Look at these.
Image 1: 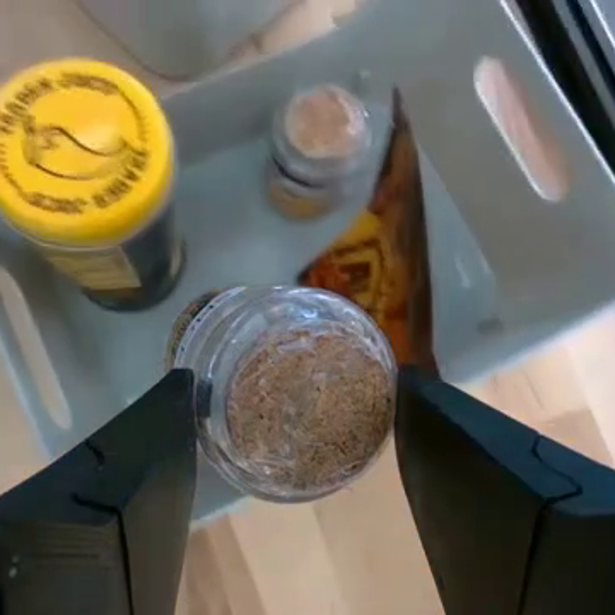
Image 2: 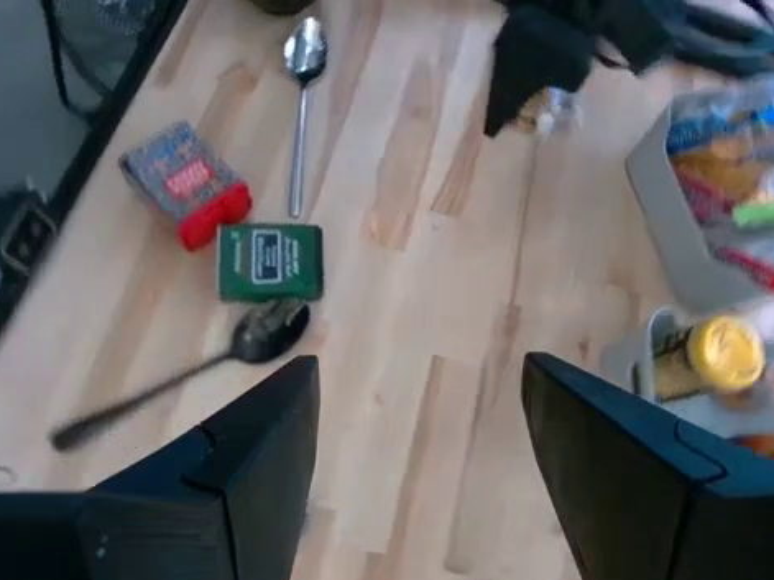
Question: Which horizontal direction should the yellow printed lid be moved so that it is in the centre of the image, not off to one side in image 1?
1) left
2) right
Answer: 2)

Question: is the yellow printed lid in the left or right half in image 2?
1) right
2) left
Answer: 1)

